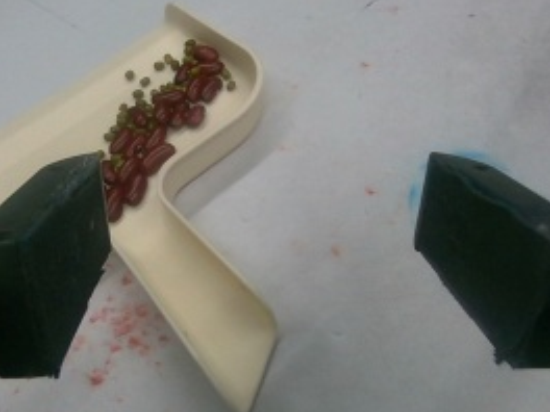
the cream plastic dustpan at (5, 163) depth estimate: 20.6 centimetres
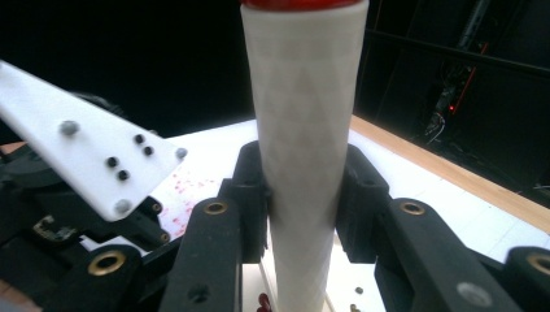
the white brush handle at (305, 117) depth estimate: 6.6 centimetres
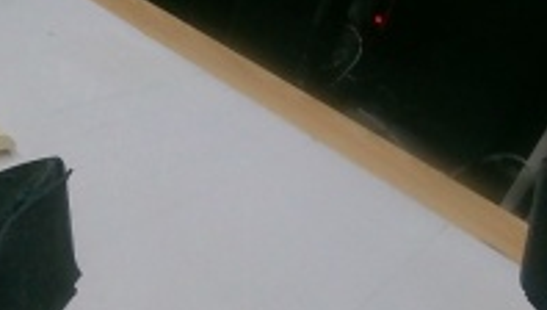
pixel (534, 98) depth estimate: 168.9 centimetres
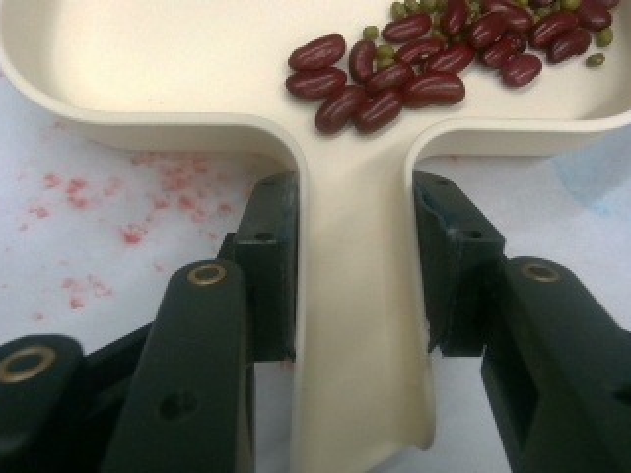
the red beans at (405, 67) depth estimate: 11.0 centimetres
